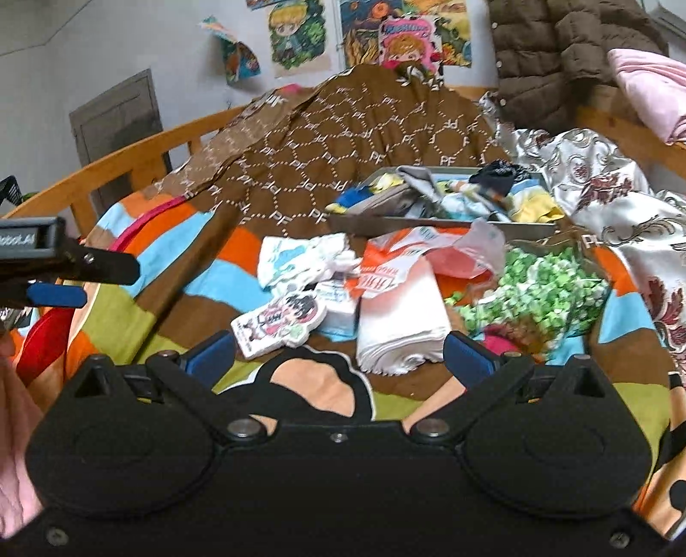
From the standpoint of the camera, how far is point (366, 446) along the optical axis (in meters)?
0.06

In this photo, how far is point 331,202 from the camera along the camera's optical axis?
687 millimetres

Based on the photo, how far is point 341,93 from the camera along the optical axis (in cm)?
97.9

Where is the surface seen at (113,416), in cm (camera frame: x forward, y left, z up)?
(5.0, 4.9, -3.0)

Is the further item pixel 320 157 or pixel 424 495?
pixel 320 157

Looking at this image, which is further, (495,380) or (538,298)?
(538,298)

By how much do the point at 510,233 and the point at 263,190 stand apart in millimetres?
514

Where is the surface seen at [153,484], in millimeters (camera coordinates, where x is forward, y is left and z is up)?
(37, 31, -35)

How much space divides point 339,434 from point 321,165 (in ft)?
2.51

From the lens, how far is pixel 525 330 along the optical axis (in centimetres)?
32.9

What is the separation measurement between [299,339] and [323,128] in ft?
2.34

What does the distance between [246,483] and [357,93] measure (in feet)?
3.70

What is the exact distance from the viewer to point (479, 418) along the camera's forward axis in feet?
0.20

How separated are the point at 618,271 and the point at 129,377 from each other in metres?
0.50

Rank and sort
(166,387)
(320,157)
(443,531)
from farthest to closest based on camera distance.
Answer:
(320,157) → (166,387) → (443,531)

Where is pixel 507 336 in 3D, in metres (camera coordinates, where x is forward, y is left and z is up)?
(0.347, -0.196, -0.074)

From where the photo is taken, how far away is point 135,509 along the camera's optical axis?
0.03 metres

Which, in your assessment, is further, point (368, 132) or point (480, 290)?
point (368, 132)

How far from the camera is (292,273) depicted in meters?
0.47

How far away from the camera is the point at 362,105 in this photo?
917mm

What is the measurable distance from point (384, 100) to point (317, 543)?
1.07 metres

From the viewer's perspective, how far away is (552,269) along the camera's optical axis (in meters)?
0.35

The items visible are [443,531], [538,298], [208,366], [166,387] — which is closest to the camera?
[443,531]
